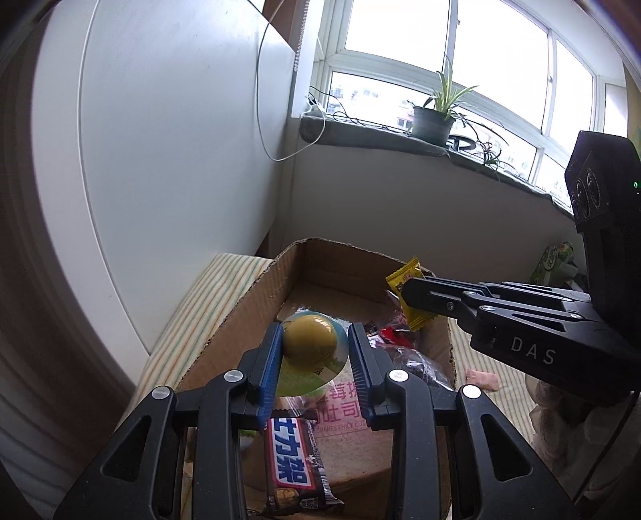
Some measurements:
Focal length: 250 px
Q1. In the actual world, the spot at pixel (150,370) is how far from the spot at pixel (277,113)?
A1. 0.569 m.

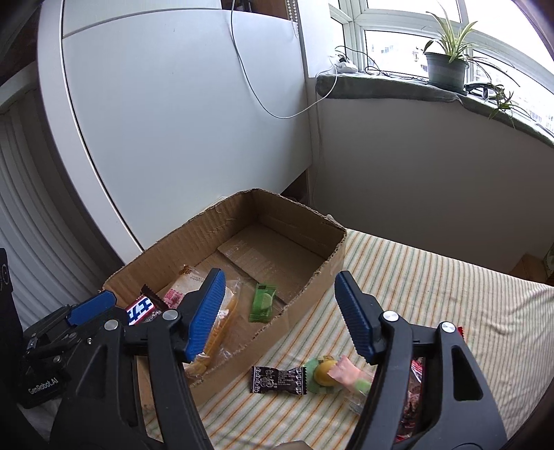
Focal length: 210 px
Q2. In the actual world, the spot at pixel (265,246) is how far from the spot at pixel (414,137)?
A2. 0.533 m.

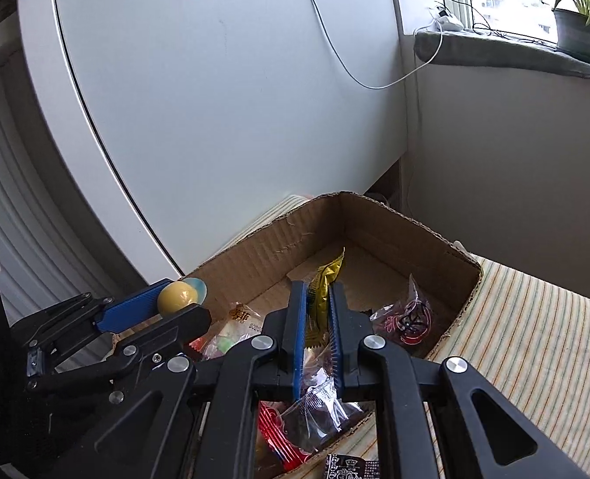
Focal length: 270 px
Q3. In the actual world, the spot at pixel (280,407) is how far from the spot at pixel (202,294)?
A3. 0.078 m.

